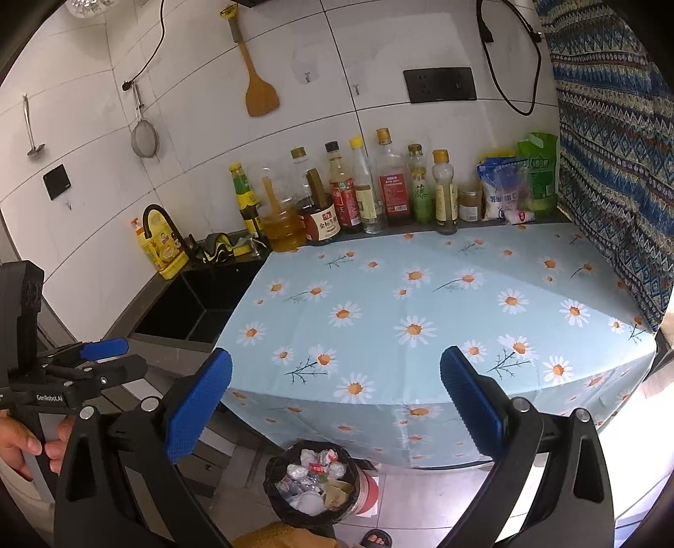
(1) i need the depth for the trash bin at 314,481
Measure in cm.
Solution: It's roughly 54.9 centimetres from the lens.
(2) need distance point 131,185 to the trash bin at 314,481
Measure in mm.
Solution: Estimated: 1131 millimetres.
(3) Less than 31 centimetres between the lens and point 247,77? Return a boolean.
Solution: False
